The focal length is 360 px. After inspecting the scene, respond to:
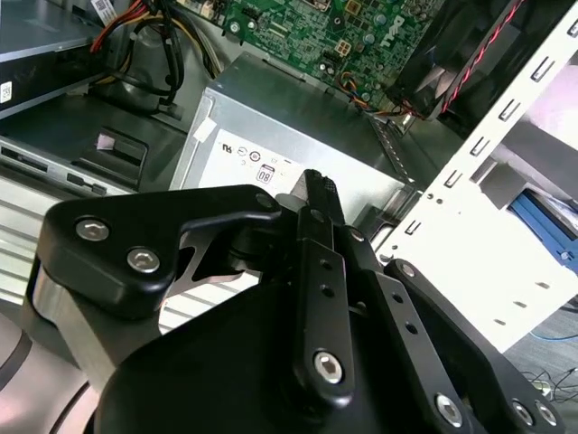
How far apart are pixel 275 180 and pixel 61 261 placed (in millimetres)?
160

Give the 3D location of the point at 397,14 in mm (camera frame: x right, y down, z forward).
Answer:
(90, -166, 292)

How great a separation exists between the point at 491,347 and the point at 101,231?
0.325ft

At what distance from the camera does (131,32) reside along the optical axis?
0.295 meters

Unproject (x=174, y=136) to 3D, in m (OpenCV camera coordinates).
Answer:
(-0.110, -0.076, 0.347)

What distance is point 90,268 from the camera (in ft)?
0.224

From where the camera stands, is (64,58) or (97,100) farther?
(97,100)

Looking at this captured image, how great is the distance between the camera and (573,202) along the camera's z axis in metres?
0.387

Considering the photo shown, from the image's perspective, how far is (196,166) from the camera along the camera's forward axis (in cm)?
21.9

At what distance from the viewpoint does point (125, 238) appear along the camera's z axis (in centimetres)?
7.7

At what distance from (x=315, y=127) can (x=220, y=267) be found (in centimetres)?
14.8

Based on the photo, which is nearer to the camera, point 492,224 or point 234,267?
point 234,267

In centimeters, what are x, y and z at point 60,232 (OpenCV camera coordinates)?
(-4.5, 0.4, 7.1)

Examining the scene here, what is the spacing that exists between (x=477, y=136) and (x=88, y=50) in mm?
291

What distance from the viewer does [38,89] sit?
0.796 feet

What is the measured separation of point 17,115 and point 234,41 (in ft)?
0.590

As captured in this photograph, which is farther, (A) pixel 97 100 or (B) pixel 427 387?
(A) pixel 97 100

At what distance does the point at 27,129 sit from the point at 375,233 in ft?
0.812

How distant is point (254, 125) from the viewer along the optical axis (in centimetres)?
20.5

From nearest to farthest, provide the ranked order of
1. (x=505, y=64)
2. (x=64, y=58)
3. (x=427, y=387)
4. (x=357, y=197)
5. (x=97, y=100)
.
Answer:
(x=427, y=387) → (x=505, y=64) → (x=357, y=197) → (x=64, y=58) → (x=97, y=100)

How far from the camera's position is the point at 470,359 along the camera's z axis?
0.089m

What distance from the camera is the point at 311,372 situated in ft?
0.200

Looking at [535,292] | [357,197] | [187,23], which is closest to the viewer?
[357,197]
